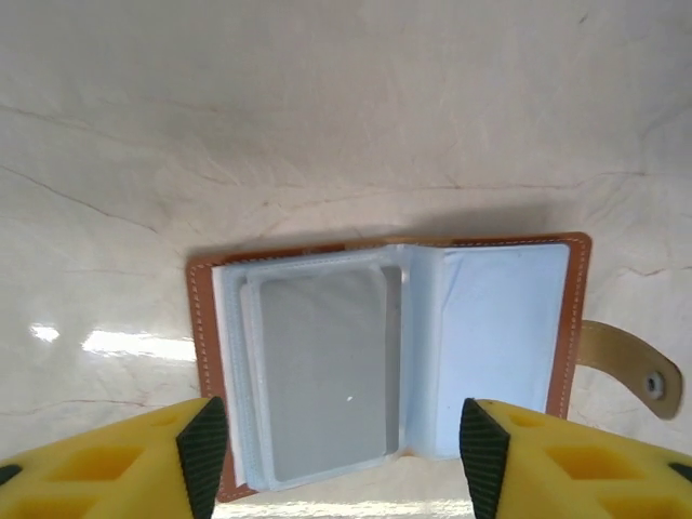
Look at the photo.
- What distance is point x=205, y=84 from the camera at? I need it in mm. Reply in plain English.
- The camera is separated from point x=205, y=84 by 136 mm.
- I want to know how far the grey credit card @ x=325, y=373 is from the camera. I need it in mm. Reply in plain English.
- The depth of the grey credit card @ x=325, y=373 is 163 mm.
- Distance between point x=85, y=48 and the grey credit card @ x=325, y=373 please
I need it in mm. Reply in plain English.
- The Euclidean distance from point x=85, y=48 to the grey credit card @ x=325, y=373 measures 133 mm.
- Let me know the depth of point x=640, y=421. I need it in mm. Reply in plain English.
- The distance between the lens and point x=640, y=421 is 243 mm.
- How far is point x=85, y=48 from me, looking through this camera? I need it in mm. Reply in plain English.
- Point x=85, y=48 is at a depth of 125 mm.
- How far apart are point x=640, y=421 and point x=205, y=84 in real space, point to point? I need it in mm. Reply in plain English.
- A straight line from point x=640, y=421 to point x=205, y=84 would be 284 mm long.
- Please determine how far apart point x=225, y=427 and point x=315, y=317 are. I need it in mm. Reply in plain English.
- Point x=315, y=317 lies at a distance from point x=225, y=427 of about 66 mm.
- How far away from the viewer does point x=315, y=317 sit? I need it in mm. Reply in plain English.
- In this image, the depth of point x=315, y=317 is roughly 155 mm.
